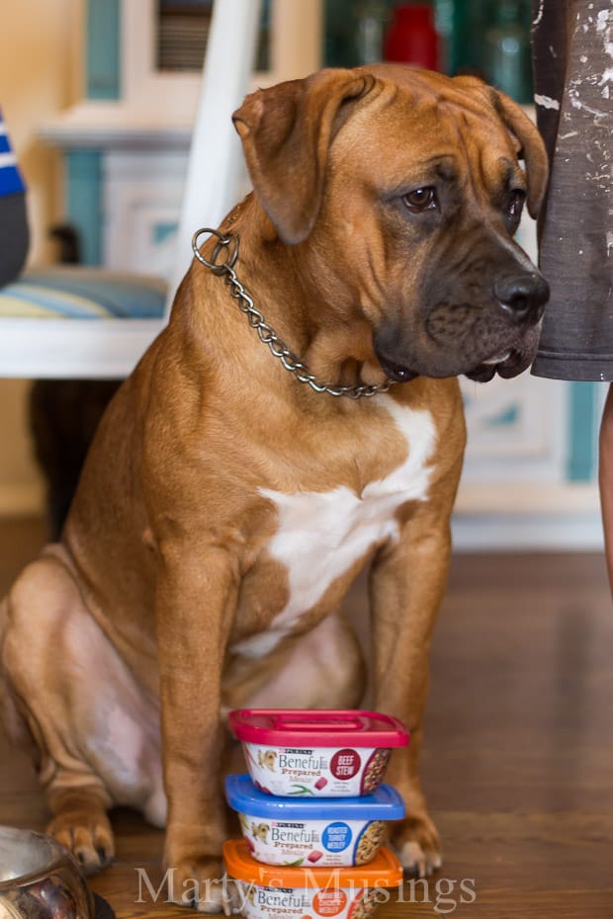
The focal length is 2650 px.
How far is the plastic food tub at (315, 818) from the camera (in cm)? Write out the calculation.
Opposite edges: (226, 799), (405, 810)
Actual span ≈ 12.9 cm
Apparent span = sqrt((405 - 226)^2 + (810 - 799)^2) = 179 px
Depth = focal length * actual span / apparent span = 2650 * 12.9 / 179 = 191.0 cm
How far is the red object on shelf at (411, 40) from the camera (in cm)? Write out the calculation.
Opposite edges: (411, 2), (411, 65)
Actual span ≈ 9.1 cm
Apparent span = 65 - 2 = 63 px
Depth = focal length * actual span / apparent span = 2650 * 9.1 / 63 = 382.8 cm
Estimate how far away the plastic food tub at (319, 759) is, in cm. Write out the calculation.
Opposite edges: (233, 736), (409, 737)
Actual span ≈ 12.7 cm
Apparent span = sqrt((409 - 233)^2 + (737 - 736)^2) = 176 px
Depth = focal length * actual span / apparent span = 2650 * 12.7 / 176 = 191.2 cm
